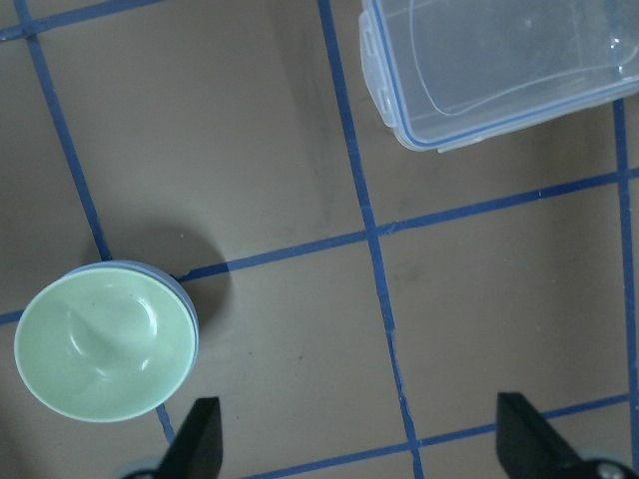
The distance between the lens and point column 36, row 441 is 0.485 metres.
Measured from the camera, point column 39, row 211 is 0.423 metres away.
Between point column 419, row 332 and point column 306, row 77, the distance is 0.265 metres.
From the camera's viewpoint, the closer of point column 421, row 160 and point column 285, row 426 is point column 421, row 160.
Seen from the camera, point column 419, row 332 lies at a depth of 0.462 metres.
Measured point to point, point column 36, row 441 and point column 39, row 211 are 0.250 metres apart.
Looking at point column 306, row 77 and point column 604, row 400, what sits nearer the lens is point column 306, row 77.
